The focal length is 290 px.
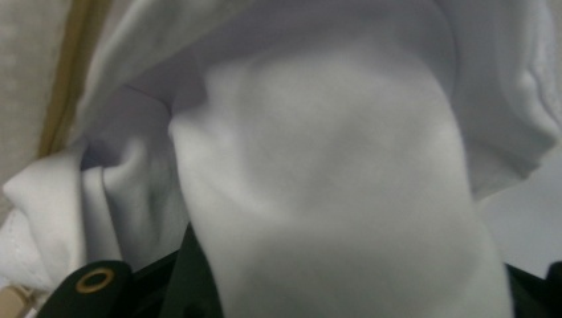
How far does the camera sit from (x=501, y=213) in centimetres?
14.5

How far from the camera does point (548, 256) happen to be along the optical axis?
0.442 ft

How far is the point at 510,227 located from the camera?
0.144 m
